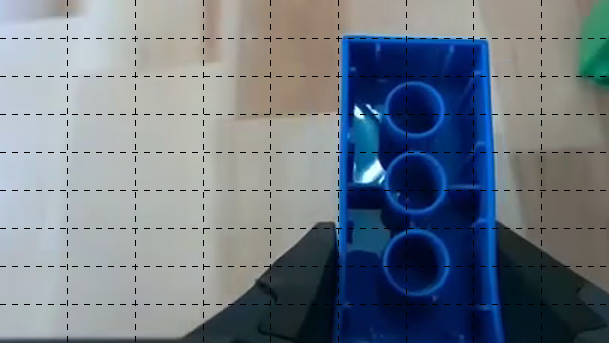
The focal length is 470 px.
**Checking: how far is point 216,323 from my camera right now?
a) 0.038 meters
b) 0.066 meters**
b

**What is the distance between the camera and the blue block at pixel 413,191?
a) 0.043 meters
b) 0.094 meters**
b

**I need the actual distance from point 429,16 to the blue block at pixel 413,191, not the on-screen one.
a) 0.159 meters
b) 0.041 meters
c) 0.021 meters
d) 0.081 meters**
d

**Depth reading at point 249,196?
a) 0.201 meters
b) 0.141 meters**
b

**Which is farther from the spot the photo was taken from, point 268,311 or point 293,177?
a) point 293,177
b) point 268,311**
a

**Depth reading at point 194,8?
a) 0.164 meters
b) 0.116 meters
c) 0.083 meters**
a

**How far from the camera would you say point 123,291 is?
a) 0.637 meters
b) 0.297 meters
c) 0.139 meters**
c

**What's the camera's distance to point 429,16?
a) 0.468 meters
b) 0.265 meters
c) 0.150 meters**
c

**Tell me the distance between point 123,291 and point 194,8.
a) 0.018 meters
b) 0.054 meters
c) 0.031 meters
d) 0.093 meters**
d

